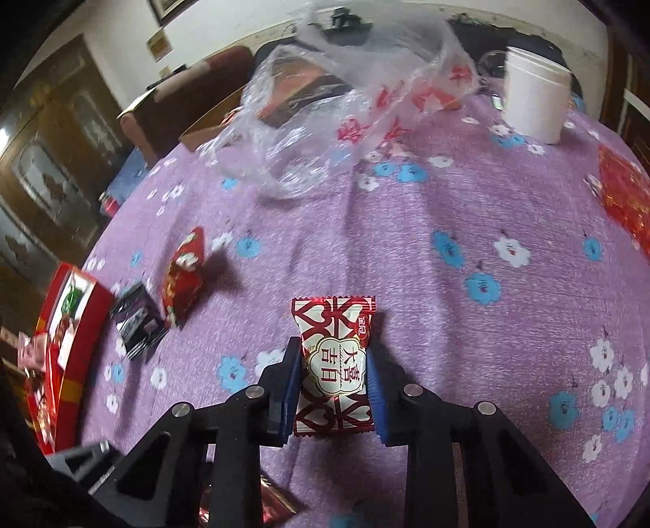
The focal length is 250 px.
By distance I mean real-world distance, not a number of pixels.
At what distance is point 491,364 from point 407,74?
24.2 centimetres

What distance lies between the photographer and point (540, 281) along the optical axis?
114 mm

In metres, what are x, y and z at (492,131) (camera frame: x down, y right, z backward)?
(-0.160, 0.173, -0.193)

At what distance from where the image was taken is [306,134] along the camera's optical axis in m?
0.171

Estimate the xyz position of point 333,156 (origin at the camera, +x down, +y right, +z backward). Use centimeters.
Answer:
(-9.5, 0.2, -17.8)

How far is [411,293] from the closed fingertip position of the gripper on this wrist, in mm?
51

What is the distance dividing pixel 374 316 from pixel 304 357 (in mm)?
44

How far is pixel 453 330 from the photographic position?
0.381 feet

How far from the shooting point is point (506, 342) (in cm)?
10.5

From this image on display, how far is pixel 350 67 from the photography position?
0.183 meters

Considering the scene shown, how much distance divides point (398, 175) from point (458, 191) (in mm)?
48

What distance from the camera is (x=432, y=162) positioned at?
7.00 inches

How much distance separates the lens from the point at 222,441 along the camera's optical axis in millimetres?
54

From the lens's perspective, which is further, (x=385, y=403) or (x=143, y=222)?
(x=143, y=222)

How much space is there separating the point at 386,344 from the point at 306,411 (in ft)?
0.168

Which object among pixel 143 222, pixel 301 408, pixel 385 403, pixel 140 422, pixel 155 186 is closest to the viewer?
pixel 385 403

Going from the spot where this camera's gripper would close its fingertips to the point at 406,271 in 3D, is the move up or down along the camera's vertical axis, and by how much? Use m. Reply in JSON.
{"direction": "up", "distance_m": 0.041}

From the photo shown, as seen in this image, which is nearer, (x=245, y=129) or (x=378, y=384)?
(x=378, y=384)

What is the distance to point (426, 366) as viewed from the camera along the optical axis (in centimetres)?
11.1

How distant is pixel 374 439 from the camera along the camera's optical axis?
3.96 inches

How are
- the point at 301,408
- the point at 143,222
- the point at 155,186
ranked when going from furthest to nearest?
the point at 155,186
the point at 143,222
the point at 301,408

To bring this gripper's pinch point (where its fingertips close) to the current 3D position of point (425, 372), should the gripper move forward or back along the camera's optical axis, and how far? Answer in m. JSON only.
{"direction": "back", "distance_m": 0.019}

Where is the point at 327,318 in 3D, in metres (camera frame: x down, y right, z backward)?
(0.018, -0.002, -0.116)

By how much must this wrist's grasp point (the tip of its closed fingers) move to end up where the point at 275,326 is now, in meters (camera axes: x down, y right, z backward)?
(-0.009, -0.034, -0.014)

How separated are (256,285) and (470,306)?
0.432 feet

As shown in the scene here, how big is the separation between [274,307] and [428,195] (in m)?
0.128

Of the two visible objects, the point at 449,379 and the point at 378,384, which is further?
the point at 449,379
